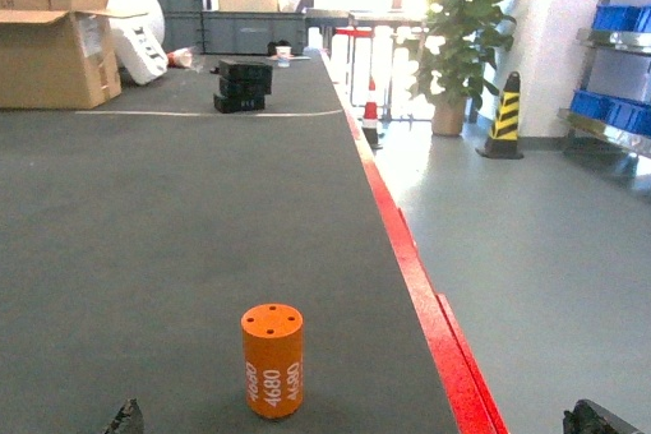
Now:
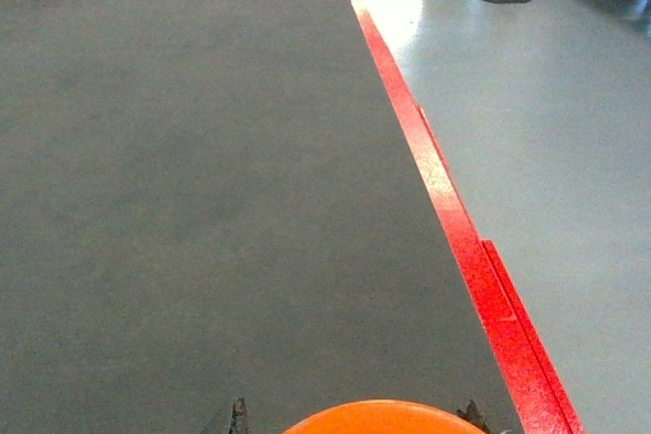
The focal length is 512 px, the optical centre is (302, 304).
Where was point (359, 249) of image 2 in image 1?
[338, 294]
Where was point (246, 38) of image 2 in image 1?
[267, 160]
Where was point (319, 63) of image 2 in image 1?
[323, 178]
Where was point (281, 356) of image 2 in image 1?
hidden
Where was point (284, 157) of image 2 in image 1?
[287, 236]
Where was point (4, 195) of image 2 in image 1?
[68, 249]
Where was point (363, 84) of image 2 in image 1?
[356, 193]
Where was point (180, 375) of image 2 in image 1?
[192, 362]
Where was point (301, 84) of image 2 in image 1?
[307, 191]
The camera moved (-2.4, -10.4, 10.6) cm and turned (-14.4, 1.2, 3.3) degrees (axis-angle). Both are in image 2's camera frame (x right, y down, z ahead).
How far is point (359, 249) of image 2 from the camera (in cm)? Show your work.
In image 1: (338, 294)
Lens distortion: small
With the camera's turn undone = (338, 294) rotated by (14.4, -1.2, -3.3) degrees = (324, 160)
Disparity in y = 160 - 249 = -89 px
Pixels from centre = 160 - 304 = -144 px
Depth = (focal length * move down - pixels from centre * move ahead) / disparity = (512 * (-10.4) - (-144) * 10.6) / (-89) = (-5324.8 - (-1526.4)) / (-89) = -3798.4 / (-89) = 42.7 cm
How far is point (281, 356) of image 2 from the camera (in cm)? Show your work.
In image 1: hidden, so can't triangulate
Estimated depth ~ 35.2 cm
